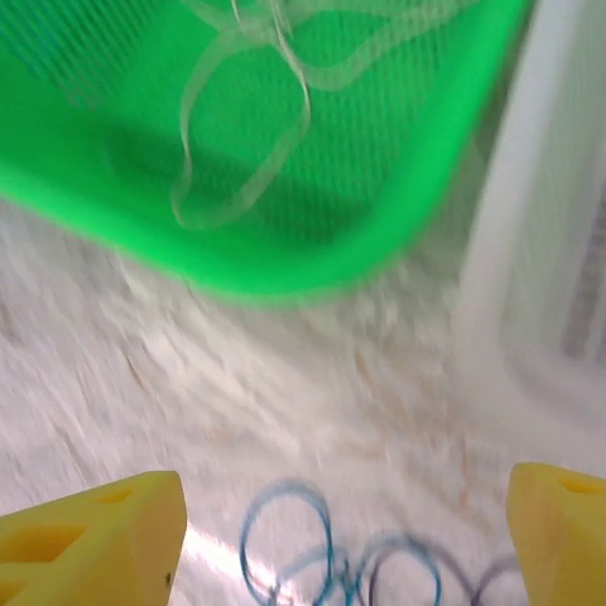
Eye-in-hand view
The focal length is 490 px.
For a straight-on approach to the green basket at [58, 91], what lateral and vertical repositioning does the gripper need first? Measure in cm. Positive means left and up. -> +16.4, +6.2
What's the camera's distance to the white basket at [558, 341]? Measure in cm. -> 23.5
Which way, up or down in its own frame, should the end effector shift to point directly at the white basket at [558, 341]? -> down
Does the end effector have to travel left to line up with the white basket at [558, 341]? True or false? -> False.
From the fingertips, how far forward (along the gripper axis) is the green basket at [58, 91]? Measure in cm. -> 24.1
